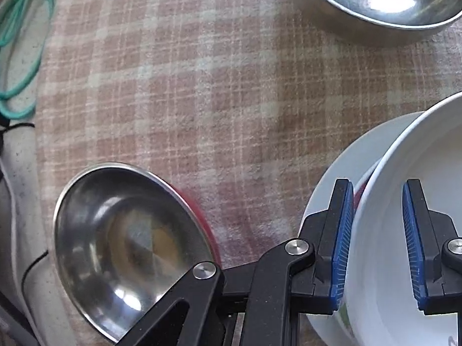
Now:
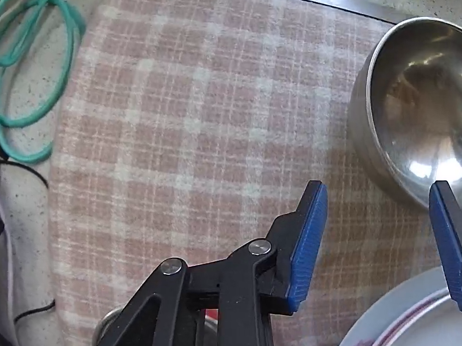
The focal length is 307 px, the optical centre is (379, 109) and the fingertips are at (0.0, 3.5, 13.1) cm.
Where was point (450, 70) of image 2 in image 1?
out of view
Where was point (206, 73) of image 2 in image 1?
out of view
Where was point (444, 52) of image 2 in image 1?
out of view
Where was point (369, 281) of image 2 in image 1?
[340, 145]
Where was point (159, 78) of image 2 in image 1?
out of view
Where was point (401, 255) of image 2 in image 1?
[374, 112]
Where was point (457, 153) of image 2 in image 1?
out of view
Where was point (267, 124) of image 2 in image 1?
[216, 5]
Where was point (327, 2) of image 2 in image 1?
out of view
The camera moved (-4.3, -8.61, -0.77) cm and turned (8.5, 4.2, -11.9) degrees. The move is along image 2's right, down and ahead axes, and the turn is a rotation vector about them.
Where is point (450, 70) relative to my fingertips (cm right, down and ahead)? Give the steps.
Match in image 1: out of view, so can't triangulate
Depth by eye ≈ 24.1 cm
Right of the camera ≈ 5.8 cm
Down from the camera ≈ -3.1 cm
Offset = (right, down, depth) − fingertips = (5.8, -3.1, 24.1) − (0.0, 3.5, 13.1) = (5.8, -6.6, 11.0) cm
Would the fingertips close on that exact spot? no
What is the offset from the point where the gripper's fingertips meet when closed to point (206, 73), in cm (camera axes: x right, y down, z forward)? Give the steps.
Match in image 1: out of view, so can't triangulate
Depth by eye ≈ 19.8 cm
Right of the camera ≈ -12.6 cm
Down from the camera ≈ -2.6 cm
Offset = (right, down, depth) − fingertips = (-12.6, -2.6, 19.8) − (0.0, 3.5, 13.1) = (-12.6, -6.1, 6.7) cm
Would the fingertips close on that exact spot? no
